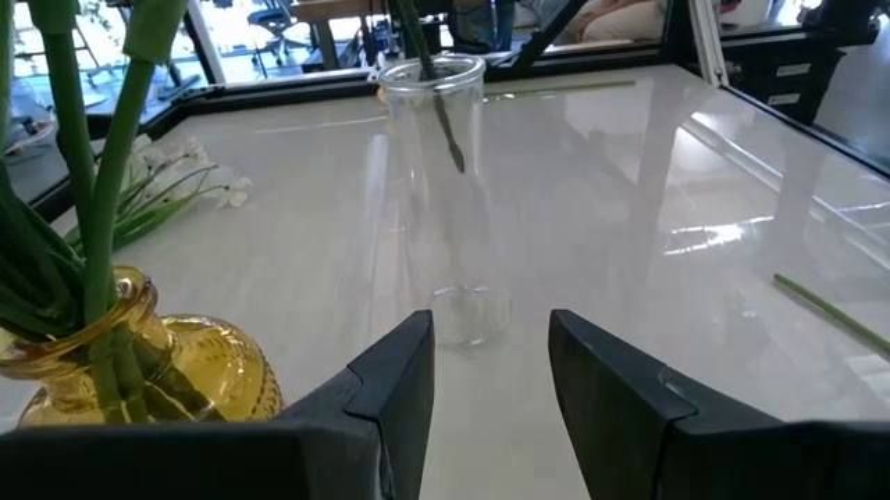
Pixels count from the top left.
**Question:** Imagine a barrier running down the left edge of the frame. Which would be nearer to it sideways, the green stem at pixel (842, 314) or the yellow vase at pixel (209, 375)? Answer in JSON.
**Answer:** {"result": "the yellow vase"}

**Question:** Would the yellow vase at pixel (209, 375) need a longer hook than the green stem at pixel (842, 314) to pull it in to the camera? Answer in JSON.
**Answer:** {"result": "no"}

**Question:** To touch the yellow vase at pixel (209, 375), would the camera have to travel farther than the green stem at pixel (842, 314) is from it? Answer in JSON.
**Answer:** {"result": "no"}

**Question:** If the image were rotated by two quarter turns, would the green stem at pixel (842, 314) sit on the left or right? Answer in JSON.
**Answer:** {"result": "left"}

**Question:** Which vertical line of a 3x3 composition grid lies farther from the yellow vase at pixel (209, 375): right or left? Answer in JSON.
**Answer:** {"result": "right"}

